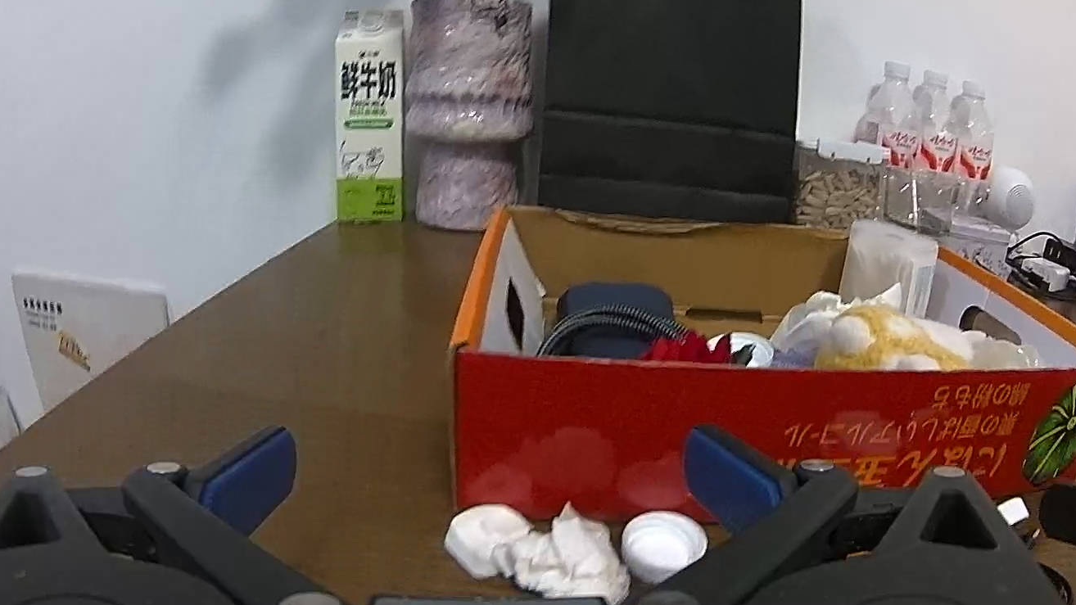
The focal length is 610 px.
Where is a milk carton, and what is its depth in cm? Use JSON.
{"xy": [372, 116], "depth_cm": 63.9}
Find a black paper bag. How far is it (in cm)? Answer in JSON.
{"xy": [673, 75], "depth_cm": 56.4}
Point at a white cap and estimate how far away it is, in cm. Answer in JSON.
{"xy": [662, 546], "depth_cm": 19.5}
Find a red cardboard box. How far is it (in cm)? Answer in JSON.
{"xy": [784, 427], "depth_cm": 19.6}
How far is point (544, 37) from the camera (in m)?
0.652
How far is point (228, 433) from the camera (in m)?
0.273
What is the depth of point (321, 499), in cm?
23.3
